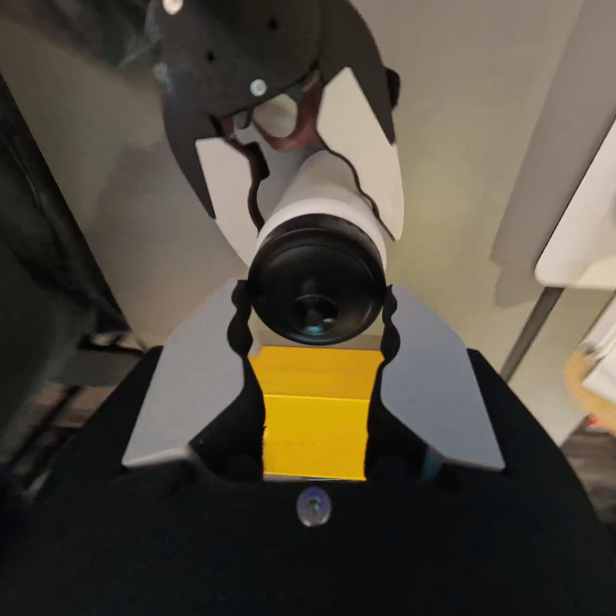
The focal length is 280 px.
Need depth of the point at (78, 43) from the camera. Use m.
0.247
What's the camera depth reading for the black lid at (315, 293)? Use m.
0.124
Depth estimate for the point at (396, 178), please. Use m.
0.155
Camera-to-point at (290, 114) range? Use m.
0.163
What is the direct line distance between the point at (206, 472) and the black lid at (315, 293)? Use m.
0.078
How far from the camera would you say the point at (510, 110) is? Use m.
0.249
